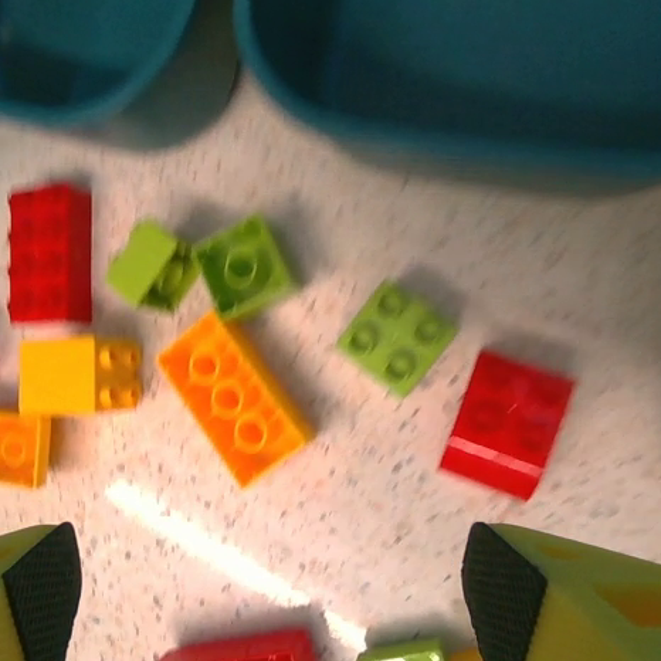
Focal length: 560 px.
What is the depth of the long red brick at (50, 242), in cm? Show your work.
True size ≈ 6.1 cm
Opposite edges: (50, 185), (50, 321)
Size in the image = 321 - 185 = 136 px
Distance from the camera = focal length · true size / size in the image = 560 · 6.1 / 136 = 25.1 cm
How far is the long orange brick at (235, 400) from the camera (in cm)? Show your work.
True size ≈ 6.3 cm
Opposite edges: (187, 331), (279, 462)
Size in the image = √((279 - 187)² + (462 - 331)²) = 160 px
Distance from the camera = focal length · true size / size in the image = 560 · 6.3 / 160 = 22.1 cm
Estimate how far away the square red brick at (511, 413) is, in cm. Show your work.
True size ≈ 4.4 cm
Opposite edges: (485, 484), (529, 365)
Size in the image = √((529 - 485)² + (484 - 365)²) = 127 px
Distance from the camera = focal length · true size / size in the image = 560 · 4.4 / 127 = 19.4 cm
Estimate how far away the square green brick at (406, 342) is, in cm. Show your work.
True size ≈ 3.2 cm
Opposite edges: (361, 307), (434, 364)
Size in the image = √((434 - 361)² + (364 - 307)²) = 93 px
Distance from the camera = focal length · true size / size in the image = 560 · 3.2 / 93 = 19.3 cm
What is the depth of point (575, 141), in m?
0.196
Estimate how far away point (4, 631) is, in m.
0.068
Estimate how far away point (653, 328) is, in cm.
18.8
